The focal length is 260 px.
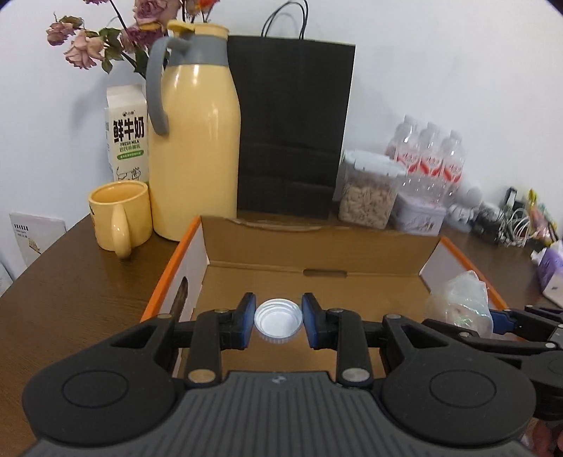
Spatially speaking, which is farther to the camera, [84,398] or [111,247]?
[111,247]

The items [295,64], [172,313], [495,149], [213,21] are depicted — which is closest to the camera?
[172,313]

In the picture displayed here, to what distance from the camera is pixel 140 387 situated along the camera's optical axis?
5.0 cm

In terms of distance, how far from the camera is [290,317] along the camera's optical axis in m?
0.13

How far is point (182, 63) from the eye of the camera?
0.876 ft

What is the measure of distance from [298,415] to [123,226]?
0.31m

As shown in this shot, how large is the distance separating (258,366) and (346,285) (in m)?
0.16

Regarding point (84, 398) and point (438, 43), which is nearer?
point (84, 398)

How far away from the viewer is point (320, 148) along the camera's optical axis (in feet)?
1.43

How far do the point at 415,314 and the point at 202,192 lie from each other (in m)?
0.32

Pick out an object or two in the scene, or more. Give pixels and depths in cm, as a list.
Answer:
- white bottle cap (278, 318): 13.3 cm
- yellow mug (120, 218): 28.3 cm
- yellow thermos jug (197, 141): 30.8 cm
- milk carton (127, 137): 37.7 cm
- food jar (369, 190): 44.9 cm
- open cardboard box (317, 253): 33.1 cm

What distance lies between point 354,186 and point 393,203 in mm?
82

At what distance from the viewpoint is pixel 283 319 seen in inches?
5.22

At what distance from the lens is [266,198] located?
0.48 m

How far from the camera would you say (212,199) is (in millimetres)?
358

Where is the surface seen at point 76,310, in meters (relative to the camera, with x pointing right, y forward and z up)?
(-0.229, 0.222, -0.085)

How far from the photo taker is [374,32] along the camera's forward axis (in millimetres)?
409

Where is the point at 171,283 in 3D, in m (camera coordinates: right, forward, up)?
(-0.088, 0.197, -0.039)
